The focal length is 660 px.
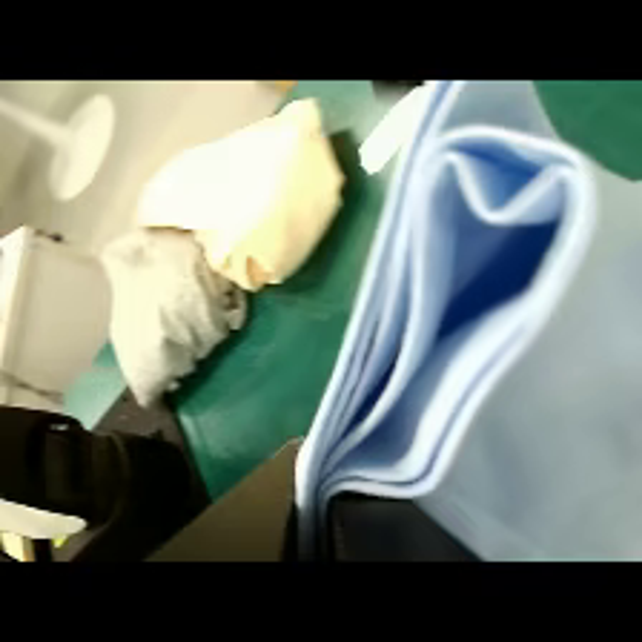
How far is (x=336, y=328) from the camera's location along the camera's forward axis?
0.574m

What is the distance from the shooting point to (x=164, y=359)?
0.679m

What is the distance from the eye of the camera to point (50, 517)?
527mm

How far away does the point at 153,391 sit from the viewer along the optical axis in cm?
70.1

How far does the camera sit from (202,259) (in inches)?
26.44

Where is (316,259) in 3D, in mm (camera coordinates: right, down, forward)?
(35, -91, 613)

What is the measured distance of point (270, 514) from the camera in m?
0.124

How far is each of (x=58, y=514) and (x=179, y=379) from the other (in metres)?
0.217

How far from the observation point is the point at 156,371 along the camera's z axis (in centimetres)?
68.6

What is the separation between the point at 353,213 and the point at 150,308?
0.232 meters

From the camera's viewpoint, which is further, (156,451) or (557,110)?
(156,451)

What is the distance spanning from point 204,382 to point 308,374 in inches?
5.72

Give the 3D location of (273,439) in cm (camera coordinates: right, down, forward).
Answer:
(-0.5, 7.6, 59.5)

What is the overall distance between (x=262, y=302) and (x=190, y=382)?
124mm

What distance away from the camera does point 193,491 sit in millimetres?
658

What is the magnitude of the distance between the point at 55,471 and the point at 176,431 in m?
0.179

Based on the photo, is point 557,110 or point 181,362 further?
point 181,362

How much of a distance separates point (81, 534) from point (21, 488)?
7.0 centimetres

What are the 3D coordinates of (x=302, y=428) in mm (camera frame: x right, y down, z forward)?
(21, 63, 574)

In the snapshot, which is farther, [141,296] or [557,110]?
[141,296]

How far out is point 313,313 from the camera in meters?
0.598
